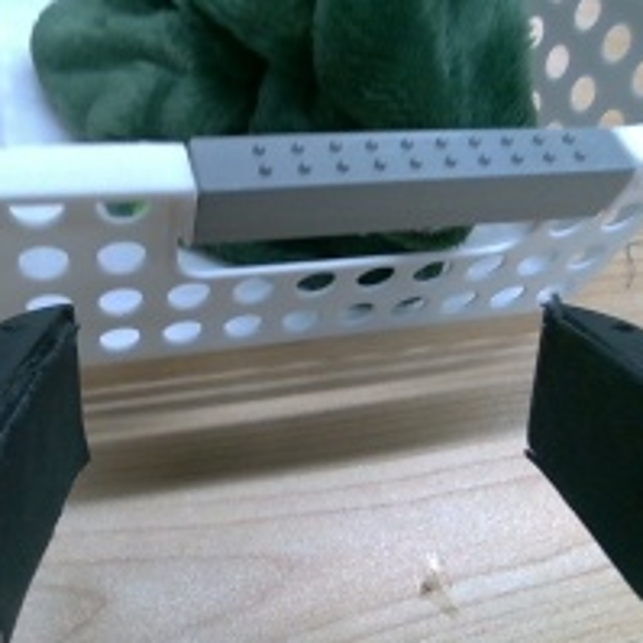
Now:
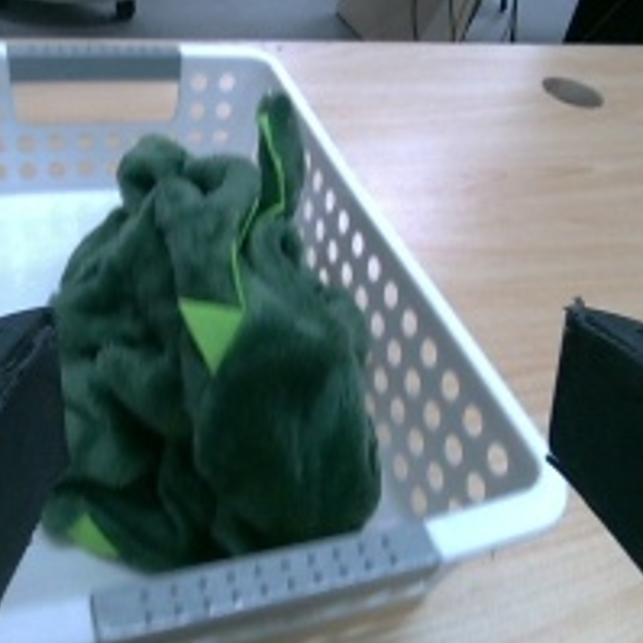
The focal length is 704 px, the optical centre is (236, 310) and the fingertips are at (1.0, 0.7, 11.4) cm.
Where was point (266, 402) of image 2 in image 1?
out of view
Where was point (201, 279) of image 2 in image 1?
out of view
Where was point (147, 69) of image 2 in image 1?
out of view
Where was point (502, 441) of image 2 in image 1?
out of view
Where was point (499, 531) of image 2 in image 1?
out of view
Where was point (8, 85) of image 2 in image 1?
out of view
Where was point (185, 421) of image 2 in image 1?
[305, 6]
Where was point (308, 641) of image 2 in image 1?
[414, 348]
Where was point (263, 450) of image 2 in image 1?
[408, 20]
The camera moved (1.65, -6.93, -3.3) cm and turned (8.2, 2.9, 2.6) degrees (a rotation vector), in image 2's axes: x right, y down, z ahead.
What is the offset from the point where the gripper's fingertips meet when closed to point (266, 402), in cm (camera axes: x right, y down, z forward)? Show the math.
Same point in image 1: out of view, so can't triangulate
Estimated depth ≈ 17.2 cm
Right of the camera = (x - centre x) × depth / focal length = (266 - 236) × 17.2 / 704 = 0.7 cm
Down from the camera = (y - centre y) × depth / focal length = (402 - 310) × 17.2 / 704 = 2.2 cm
From the fingertips = (right, down, depth) - fingertips = (0.7, 2.2, 17.2) - (1.0, 0.7, 11.4) = (-0.3, 1.5, 5.8) cm
If I closed now, would that point be between the fingertips? no
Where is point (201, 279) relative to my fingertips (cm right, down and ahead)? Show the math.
Same point in image 1: out of view, so can't triangulate
Estimated depth ≈ 18.3 cm
Right of the camera = (x - centre x) × depth / focal length = (201 - 236) × 18.3 / 704 = -0.9 cm
Down from the camera = (y - centre y) × depth / focal length = (279 - 310) × 18.3 / 704 = -0.8 cm
From the fingertips = (right, down, depth) - fingertips = (-0.9, -0.8, 18.3) - (1.0, 0.7, 11.4) = (-1.9, -1.5, 6.9) cm
If I closed now, would that point be between the fingertips? no
